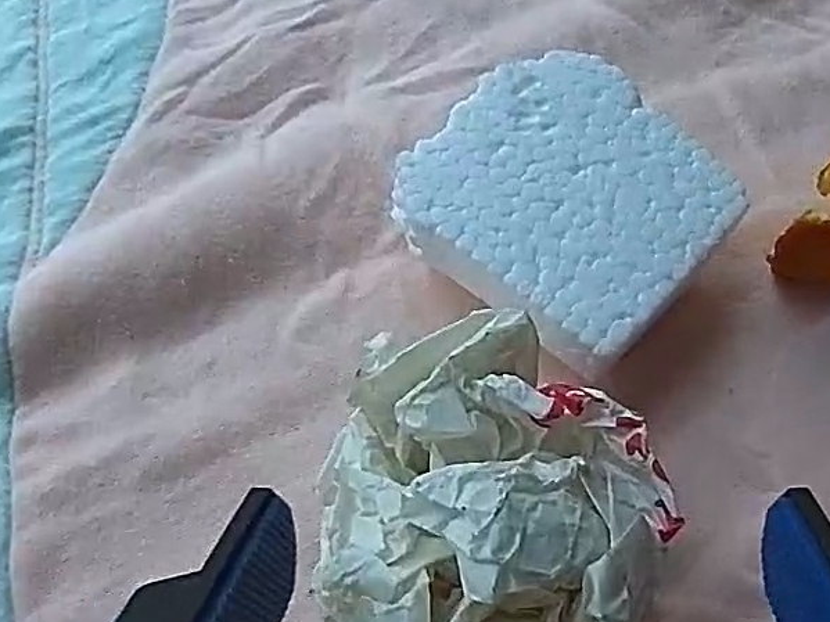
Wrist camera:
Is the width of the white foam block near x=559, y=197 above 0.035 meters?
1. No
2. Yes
2
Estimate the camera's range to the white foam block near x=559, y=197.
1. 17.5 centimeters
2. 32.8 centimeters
1
